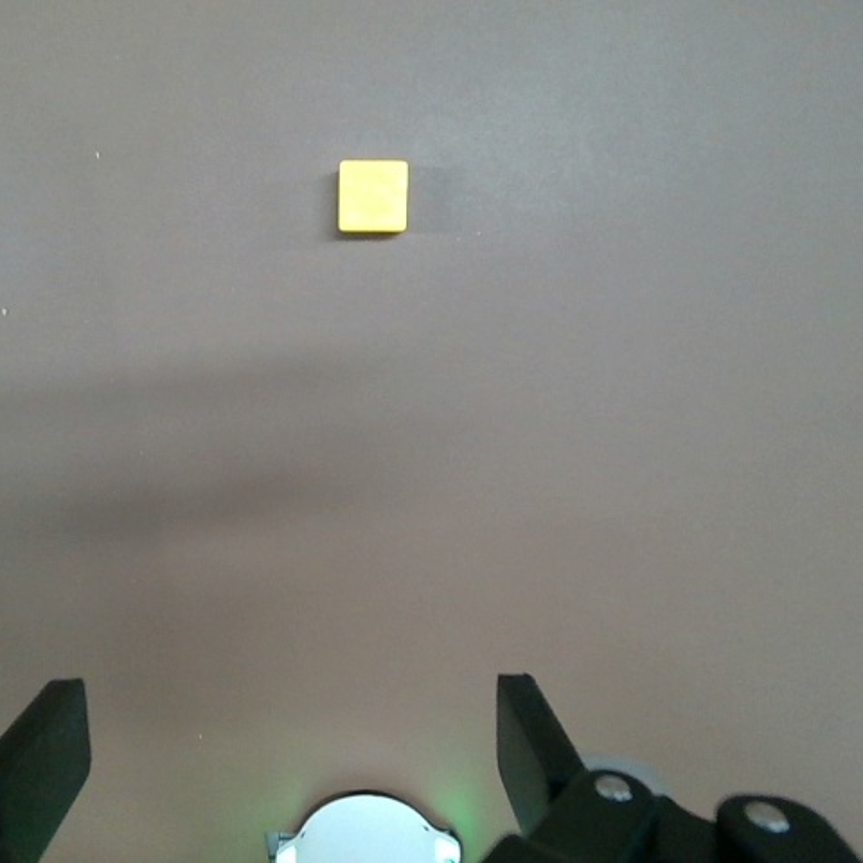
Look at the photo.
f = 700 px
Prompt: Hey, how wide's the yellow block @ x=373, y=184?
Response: about 2.0 in

